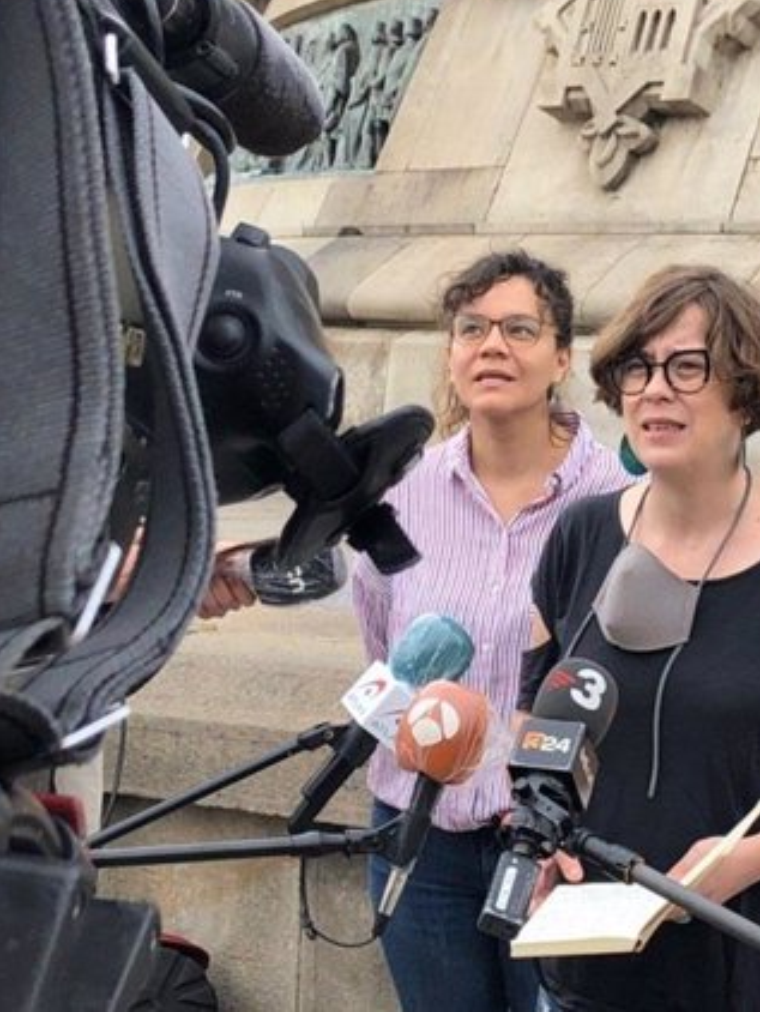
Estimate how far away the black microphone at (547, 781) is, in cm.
283.0
